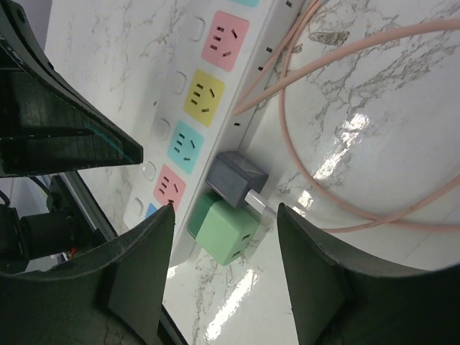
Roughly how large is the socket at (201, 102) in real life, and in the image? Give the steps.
True size ~ 3.4 cm
Edges: (195, 118), (212, 76)
Apparent size = sqrt((212 - 195)**2 + (118 - 76)**2) = 45 px
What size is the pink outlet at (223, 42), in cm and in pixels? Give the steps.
True size ~ 3.4 cm
Edges: (215, 64), (234, 16)
Apparent size = sqrt((234 - 215)**2 + (64 - 16)**2) = 52 px
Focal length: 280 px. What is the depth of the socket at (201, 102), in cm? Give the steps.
Depth = focal length * true size / apparent size = 280 * 3.4 / 45 = 21.2 cm
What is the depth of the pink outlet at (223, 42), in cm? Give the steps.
Depth = focal length * true size / apparent size = 280 * 3.4 / 52 = 18.3 cm
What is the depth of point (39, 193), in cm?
53.9
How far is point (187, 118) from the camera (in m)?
0.220
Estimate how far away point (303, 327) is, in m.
0.101
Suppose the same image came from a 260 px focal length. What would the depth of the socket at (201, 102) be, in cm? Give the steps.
Depth = focal length * true size / apparent size = 260 * 3.4 / 45 = 19.6 cm
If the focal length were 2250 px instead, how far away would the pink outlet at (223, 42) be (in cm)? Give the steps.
Depth = focal length * true size / apparent size = 2250 * 3.4 / 52 = 147.1 cm
